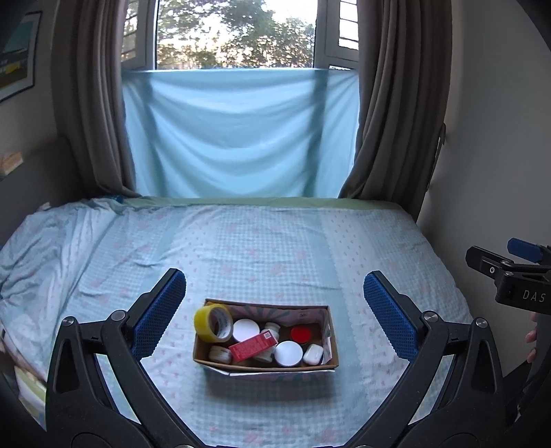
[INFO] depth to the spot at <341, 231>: 82.7 centimeters.
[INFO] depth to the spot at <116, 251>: 66.6 centimeters.
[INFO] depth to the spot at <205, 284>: 61.1 centimeters.
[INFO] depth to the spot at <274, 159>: 112.0 centimeters.
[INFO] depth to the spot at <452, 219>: 77.1 centimeters.
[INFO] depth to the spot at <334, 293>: 60.9 centimeters.
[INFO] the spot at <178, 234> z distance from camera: 77.6 centimeters.
